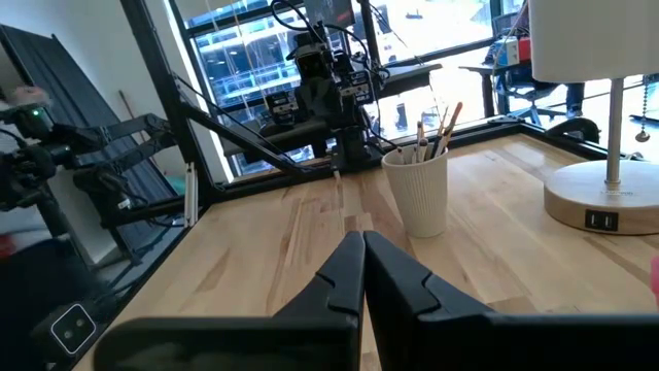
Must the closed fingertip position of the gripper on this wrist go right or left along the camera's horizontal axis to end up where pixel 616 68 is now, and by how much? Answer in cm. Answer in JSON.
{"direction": "right", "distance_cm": 24.1}

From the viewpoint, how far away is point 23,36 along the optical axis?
224.5 centimetres

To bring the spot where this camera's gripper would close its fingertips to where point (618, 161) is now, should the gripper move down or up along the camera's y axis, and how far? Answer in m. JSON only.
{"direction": "up", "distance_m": 0.046}

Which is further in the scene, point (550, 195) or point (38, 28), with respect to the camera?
point (38, 28)

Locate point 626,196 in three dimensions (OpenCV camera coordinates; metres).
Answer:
(0.317, 0.012, 0.359)

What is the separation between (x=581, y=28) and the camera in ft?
0.985

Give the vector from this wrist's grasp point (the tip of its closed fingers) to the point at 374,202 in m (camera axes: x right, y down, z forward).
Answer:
(0.057, 0.011, 0.470)

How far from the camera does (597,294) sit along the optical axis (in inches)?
11.54

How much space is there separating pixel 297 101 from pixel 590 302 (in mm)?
476

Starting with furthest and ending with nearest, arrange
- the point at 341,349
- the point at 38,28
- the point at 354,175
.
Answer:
the point at 38,28, the point at 354,175, the point at 341,349

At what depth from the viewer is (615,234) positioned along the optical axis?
0.357 metres

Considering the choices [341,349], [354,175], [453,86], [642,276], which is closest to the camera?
[341,349]

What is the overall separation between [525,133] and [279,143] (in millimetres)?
680

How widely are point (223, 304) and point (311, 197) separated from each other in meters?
0.300

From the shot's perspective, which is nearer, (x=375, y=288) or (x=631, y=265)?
(x=375, y=288)

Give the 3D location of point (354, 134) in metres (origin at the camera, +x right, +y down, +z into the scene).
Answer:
(0.042, -0.113, 0.742)

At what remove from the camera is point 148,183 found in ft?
10.364

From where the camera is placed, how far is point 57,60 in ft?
8.118

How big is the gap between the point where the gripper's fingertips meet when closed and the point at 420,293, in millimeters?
46

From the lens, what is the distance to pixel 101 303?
44.5 centimetres

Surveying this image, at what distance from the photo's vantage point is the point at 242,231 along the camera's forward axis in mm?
600

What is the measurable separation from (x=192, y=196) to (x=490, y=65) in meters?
2.464

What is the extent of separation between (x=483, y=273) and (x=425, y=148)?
178mm

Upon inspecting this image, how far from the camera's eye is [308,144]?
109.4cm

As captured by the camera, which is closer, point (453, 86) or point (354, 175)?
point (354, 175)

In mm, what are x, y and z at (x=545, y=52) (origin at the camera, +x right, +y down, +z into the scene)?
(220, -140, 346)
